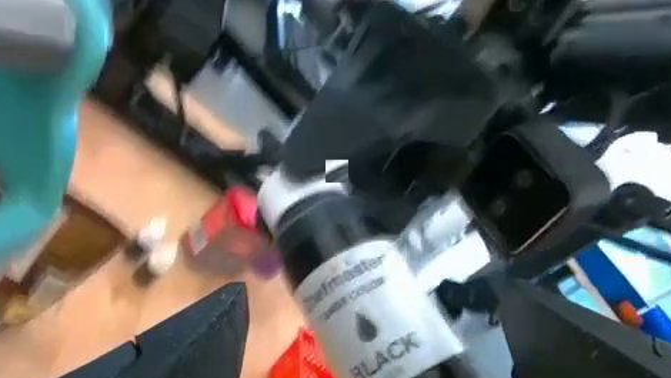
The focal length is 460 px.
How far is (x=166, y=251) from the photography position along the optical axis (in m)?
0.388

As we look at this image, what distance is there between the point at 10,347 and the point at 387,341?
0.272 meters

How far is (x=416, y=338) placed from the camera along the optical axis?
11.5cm

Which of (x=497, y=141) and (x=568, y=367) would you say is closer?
(x=568, y=367)

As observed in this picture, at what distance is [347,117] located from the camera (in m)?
0.152

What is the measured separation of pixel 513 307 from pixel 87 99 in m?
0.501

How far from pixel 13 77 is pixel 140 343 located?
0.099 m

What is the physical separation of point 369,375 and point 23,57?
0.381ft

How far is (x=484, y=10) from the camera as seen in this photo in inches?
6.82

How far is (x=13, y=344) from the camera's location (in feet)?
0.903

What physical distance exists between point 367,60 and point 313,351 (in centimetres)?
33.9

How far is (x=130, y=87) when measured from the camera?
1.681 ft

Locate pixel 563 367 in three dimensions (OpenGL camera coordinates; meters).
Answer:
(0.041, -0.032, -0.081)

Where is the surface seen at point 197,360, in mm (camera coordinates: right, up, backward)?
(-23, -28, -75)

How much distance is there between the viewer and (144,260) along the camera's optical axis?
401 millimetres

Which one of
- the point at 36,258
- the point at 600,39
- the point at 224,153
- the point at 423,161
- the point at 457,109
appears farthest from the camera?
the point at 224,153

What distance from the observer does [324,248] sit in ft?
0.442

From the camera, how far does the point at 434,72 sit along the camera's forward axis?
16.9 cm

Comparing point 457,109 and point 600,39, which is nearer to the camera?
point 457,109

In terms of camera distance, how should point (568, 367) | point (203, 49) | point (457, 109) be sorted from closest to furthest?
1. point (568, 367)
2. point (457, 109)
3. point (203, 49)

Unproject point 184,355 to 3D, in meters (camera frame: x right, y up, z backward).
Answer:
(-0.023, -0.026, -0.070)

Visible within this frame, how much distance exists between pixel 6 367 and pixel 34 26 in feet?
0.806

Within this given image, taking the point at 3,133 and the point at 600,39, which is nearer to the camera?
the point at 3,133
